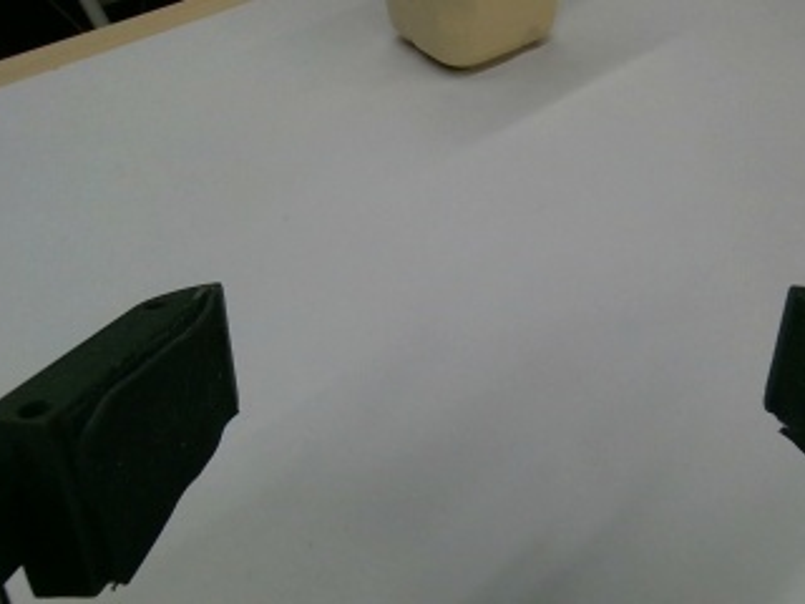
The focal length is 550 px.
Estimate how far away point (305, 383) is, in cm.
18.5
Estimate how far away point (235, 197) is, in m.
0.249
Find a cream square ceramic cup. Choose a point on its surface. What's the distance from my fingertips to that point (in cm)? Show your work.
Where the fingertips would meet: at (511, 311), depth ≈ 11.2 cm
Cream square ceramic cup: at (464, 31), depth ≈ 28.5 cm
Ahead = object depth − fingertip depth = 28.5 − 11.2 = 17.3 cm
Right of the fingertips ≈ -0.9 cm
Down from the fingertips ≈ -14.4 cm
Total distance = √(ahead² + right² + down²) = √(17.3² + (-0.9)² + (-14.4)²) = 22.5 cm
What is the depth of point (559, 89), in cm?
29.4
